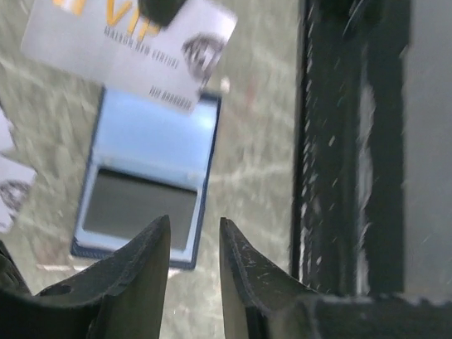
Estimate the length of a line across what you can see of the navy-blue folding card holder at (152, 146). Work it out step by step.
True size ~ 10.1 cm
Edge pixels: (87, 166), (207, 185)
Apparent size = sqrt((207 - 87)**2 + (185 - 166)**2) = 121 px
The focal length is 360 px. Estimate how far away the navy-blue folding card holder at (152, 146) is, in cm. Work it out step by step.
Distance = focal length * true size / apparent size = 360 * 10.1 / 121 = 30.0 cm
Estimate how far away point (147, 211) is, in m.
0.297
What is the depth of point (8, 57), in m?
0.289
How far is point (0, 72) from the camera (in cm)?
28.7
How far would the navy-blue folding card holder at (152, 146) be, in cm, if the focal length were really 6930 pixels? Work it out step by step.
Distance = focal length * true size / apparent size = 6930 * 10.1 / 121 = 578.5 cm
